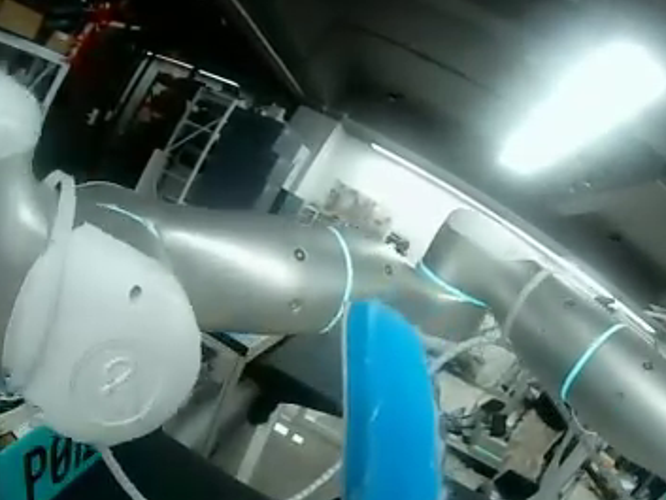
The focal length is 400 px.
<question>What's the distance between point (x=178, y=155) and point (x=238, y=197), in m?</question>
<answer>2.16 metres</answer>
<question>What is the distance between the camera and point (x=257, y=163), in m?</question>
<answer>1.73 metres</answer>
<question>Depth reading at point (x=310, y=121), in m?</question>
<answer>3.98 metres</answer>
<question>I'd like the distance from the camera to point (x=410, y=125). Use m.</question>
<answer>3.64 metres</answer>
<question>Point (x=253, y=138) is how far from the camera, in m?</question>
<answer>1.75 metres</answer>
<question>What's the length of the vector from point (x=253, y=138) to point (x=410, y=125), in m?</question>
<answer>2.27 metres</answer>
